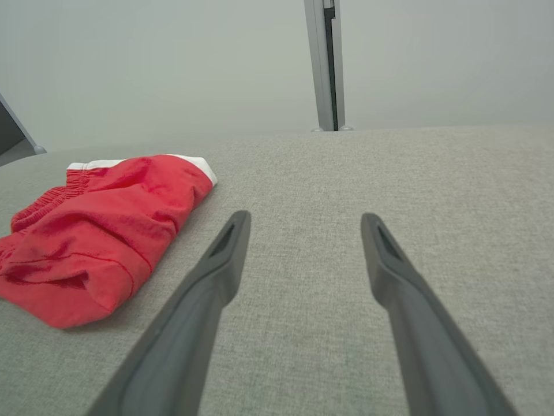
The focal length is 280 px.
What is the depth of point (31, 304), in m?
0.17
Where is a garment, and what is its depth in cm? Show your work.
Position in the image: (97, 230)
Opposite edges: (27, 311), (157, 155)
Apparent size = sqrt((157 - 27)^2 + (311 - 155)^2) = 203 px
Physical size ≈ 14.8 cm
Depth = focal length * physical size / apparent size = 280 * 14.8 / 203 = 20.4 cm
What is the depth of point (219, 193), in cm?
28.3
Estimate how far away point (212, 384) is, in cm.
14.6
